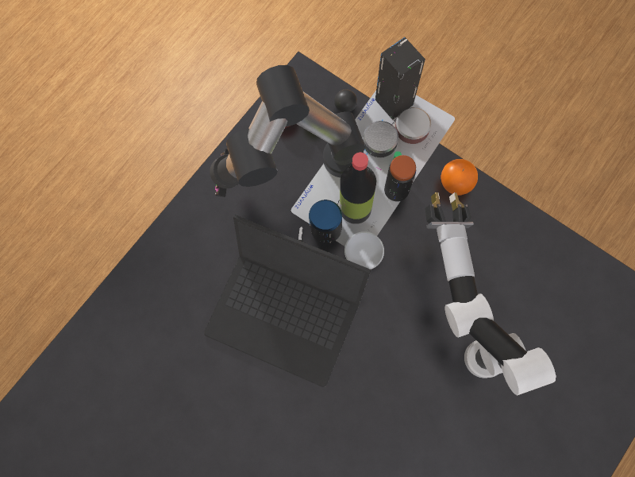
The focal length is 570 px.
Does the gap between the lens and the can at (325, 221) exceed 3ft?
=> yes
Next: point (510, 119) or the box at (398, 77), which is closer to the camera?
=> the box at (398, 77)
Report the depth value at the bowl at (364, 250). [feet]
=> approximately 4.4ft
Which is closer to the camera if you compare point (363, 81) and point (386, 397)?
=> point (386, 397)
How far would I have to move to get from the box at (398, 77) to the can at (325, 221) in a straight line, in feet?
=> approximately 1.1ft
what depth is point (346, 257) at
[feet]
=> approximately 4.3ft
